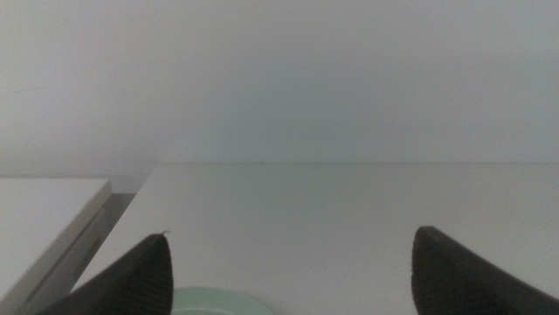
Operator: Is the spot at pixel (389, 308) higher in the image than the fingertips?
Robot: no
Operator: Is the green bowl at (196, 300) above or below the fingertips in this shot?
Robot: below
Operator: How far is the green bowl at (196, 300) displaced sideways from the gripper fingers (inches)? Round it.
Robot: left 3 in
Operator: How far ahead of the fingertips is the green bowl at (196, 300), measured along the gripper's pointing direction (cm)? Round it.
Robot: 20 cm
